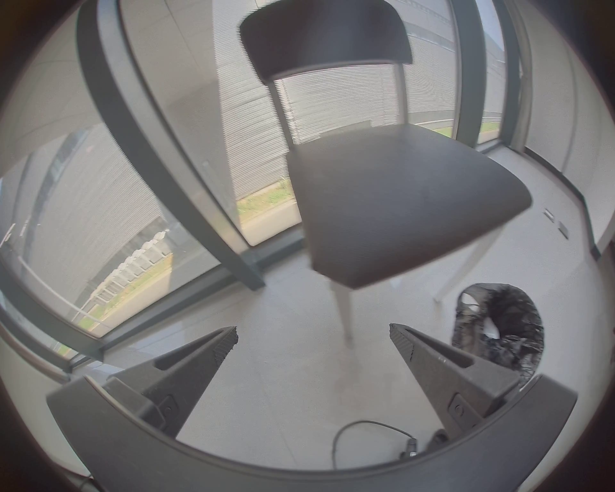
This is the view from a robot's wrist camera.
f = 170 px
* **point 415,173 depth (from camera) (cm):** 18
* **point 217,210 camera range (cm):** 50
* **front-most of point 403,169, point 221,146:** point 403,169
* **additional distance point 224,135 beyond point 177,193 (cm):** 11
